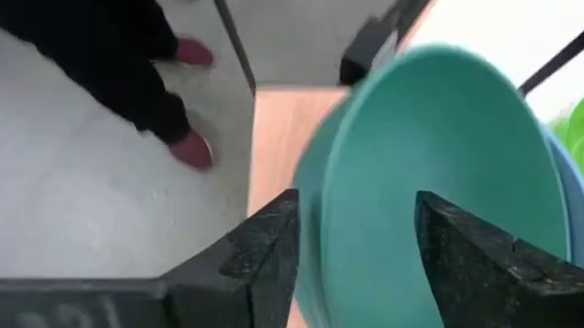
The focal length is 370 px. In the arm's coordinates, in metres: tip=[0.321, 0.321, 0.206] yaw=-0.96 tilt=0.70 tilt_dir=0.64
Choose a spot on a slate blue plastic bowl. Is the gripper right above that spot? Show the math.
Slate blue plastic bowl: at (569, 210)
Spot straight below the gripper: (343, 247)
Error right in the image ≈ 0.112 m
Error up in the image ≈ 0.010 m
Image right, in the arm's axes = (cos(yaw), sin(yaw)) = (cos(-0.96), sin(-0.96)) = (0.574, -0.819)
Image up, in the arm's axes = (-sin(yaw), cos(yaw)) = (0.819, 0.574)
Move = error right × image right + error up × image up = 0.112 × (0.574, -0.819) + 0.010 × (0.819, 0.574) = (0.072, -0.086) m
Target = tip + move = (0.321, 0.321) + (0.072, -0.086) = (0.393, 0.235) m
Length of the move = √(0.072² + (-0.086)²) = 0.112 m
Lined up (within 0.02 m)? 0.112 ≥ 0.02, so no
